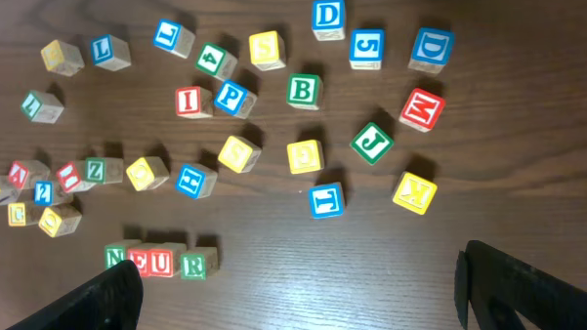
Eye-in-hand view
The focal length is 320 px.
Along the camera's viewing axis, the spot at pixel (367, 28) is 12.8 inches out.
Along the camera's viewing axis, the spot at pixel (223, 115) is 14.5 inches out.
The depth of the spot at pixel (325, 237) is 13.4 inches.
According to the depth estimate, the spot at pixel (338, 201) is 12.0 inches from the camera.
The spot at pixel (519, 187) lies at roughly 11.5 inches from the camera.
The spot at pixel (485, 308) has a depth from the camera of 3.3 inches.
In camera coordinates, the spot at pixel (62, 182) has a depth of 15.4 inches.
